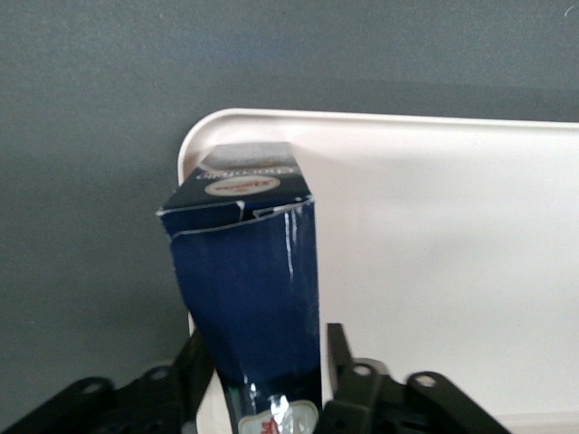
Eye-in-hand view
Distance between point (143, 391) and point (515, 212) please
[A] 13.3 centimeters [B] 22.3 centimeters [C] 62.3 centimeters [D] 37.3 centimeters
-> B
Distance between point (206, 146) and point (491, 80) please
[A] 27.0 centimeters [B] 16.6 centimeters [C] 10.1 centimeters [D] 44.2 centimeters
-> B
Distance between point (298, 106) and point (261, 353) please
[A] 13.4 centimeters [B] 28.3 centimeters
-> A
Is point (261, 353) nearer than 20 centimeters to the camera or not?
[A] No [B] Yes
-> B
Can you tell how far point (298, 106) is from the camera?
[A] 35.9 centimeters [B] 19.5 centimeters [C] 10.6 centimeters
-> B
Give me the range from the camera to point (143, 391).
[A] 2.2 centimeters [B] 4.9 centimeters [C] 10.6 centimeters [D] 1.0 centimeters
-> C
